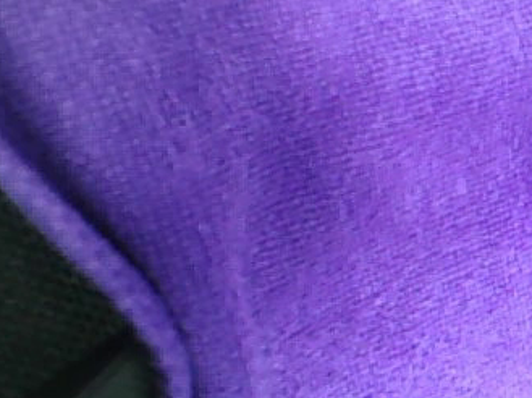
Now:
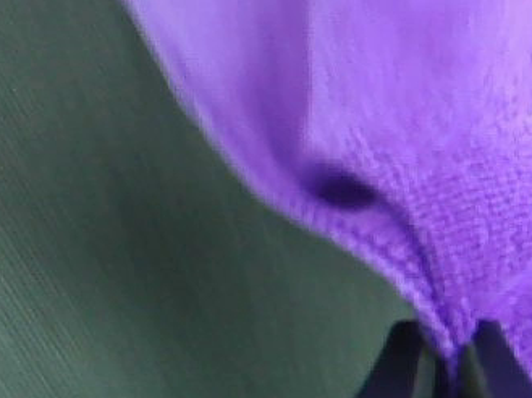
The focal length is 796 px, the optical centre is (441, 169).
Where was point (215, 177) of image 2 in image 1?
out of view
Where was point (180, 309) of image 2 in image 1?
out of view
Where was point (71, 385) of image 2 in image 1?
out of view
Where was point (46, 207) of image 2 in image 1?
out of view
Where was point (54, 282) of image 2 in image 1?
out of view
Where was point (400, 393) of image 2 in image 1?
on the gripper
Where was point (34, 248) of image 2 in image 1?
out of view
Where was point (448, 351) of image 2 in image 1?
on the gripper
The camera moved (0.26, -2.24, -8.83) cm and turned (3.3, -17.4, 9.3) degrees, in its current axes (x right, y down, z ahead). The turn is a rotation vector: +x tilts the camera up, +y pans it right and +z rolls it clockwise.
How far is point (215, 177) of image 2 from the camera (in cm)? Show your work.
In image 1: out of view, so can't triangulate
Estimated depth ≈ 19.3 cm
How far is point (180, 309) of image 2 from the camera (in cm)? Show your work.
In image 1: out of view, so can't triangulate
Estimated depth ≈ 19.6 cm
